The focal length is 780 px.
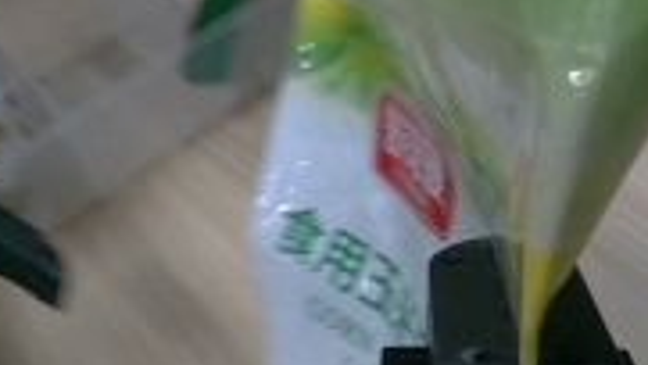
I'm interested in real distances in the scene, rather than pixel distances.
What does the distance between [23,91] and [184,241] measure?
108 millimetres

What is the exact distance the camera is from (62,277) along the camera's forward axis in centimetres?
24.9

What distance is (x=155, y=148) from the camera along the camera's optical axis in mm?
383

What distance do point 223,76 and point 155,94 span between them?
3.6 centimetres

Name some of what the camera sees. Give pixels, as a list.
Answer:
- green-and-white bag (449,152)

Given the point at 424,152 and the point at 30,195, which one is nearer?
the point at 424,152

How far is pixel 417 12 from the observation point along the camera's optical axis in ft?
0.388

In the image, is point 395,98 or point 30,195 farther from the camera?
point 30,195

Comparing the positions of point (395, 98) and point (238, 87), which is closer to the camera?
point (395, 98)

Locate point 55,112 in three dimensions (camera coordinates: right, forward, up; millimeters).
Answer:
(-143, 444, 37)

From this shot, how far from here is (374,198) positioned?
15.8 centimetres

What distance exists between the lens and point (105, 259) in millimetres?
352

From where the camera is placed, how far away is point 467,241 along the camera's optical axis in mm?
114

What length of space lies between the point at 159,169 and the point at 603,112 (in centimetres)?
32.9

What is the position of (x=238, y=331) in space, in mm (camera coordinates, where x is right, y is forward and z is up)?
(-32, 304, -58)

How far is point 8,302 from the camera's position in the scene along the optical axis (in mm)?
349

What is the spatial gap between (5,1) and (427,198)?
369mm

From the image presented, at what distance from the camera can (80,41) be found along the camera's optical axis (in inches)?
18.62
